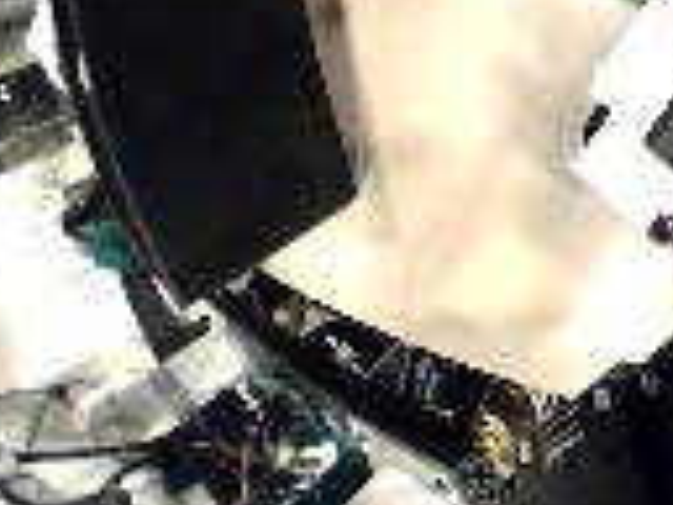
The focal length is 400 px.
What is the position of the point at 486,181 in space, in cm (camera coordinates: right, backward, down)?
(7.7, -19.7, -3.5)

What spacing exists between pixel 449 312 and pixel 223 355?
0.560 m

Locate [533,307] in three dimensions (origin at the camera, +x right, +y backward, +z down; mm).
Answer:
(113, -223, 38)

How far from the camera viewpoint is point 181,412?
0.721m

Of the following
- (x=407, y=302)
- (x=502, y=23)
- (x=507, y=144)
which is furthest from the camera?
(x=407, y=302)

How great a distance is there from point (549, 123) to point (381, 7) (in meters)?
0.113

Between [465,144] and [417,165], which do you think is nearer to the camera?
[465,144]

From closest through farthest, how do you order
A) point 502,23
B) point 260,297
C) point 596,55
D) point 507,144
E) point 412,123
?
point 596,55, point 502,23, point 507,144, point 412,123, point 260,297

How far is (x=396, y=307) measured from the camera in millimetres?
352

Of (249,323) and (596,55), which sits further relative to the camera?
(249,323)

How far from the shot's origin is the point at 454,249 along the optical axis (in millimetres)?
249

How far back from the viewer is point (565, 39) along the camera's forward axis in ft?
0.397

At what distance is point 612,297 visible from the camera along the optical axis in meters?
0.173

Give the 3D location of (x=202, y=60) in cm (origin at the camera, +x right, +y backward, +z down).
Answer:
(-8.0, -20.9, -9.8)

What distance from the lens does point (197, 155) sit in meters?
0.222

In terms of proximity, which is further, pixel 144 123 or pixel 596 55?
pixel 144 123

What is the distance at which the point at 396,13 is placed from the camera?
0.597 feet

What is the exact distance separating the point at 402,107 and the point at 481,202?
7.1 cm

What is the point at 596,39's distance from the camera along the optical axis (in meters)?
0.111

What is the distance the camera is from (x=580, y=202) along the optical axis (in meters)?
0.158

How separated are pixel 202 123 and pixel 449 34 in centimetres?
14.2

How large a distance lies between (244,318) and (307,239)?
0.354m

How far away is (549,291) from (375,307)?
0.197m
